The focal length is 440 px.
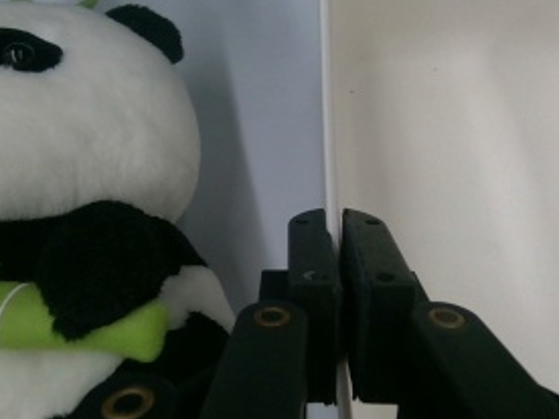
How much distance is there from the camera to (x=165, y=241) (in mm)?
166

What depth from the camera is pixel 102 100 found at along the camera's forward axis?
6.18 inches

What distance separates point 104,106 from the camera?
15.6 cm

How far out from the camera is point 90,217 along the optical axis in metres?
0.139

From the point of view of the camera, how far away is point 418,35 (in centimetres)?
23.3

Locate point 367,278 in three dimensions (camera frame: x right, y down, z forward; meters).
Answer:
(0.016, 0.012, 0.077)

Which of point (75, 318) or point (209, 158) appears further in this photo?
point (209, 158)

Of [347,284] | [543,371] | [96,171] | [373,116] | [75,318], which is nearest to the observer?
[347,284]

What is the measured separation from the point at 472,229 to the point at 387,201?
0.044 m

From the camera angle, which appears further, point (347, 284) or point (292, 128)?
point (292, 128)

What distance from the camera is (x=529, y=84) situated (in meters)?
0.233

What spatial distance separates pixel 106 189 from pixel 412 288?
0.393 feet

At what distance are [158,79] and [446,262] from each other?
156 millimetres

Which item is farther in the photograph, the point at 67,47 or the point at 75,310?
the point at 67,47

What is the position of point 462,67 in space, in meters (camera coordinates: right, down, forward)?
(0.101, -0.078, 0.239)

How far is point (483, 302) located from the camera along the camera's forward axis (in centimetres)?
20.7

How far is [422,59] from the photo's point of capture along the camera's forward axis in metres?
0.239

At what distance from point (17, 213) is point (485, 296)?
0.653 feet

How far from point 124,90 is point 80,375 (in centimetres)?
9.9

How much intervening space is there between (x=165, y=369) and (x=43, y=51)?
120mm

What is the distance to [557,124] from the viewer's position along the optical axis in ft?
0.744

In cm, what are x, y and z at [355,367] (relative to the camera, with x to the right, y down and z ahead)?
(1.4, 2.9, 8.1)

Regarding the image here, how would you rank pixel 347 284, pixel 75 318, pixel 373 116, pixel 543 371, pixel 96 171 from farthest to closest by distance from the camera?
1. pixel 373 116
2. pixel 543 371
3. pixel 96 171
4. pixel 75 318
5. pixel 347 284
